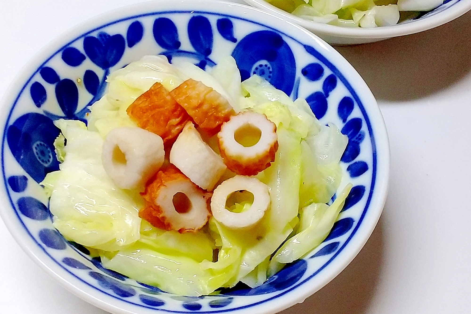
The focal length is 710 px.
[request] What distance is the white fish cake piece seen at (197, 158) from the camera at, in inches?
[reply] 10.7
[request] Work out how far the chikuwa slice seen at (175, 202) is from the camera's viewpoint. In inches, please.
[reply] 11.1
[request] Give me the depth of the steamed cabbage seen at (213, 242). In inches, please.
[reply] 11.4
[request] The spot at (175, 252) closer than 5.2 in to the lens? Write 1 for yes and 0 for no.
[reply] 0
